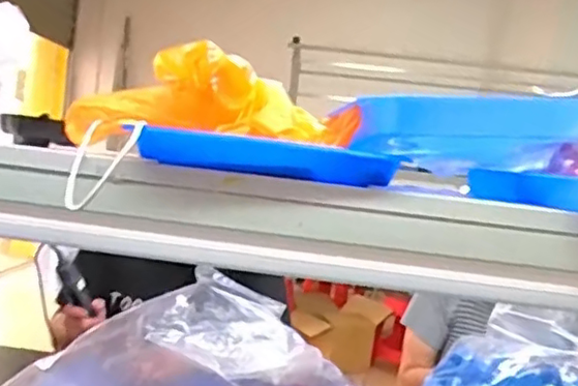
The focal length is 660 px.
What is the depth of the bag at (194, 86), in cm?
63.1
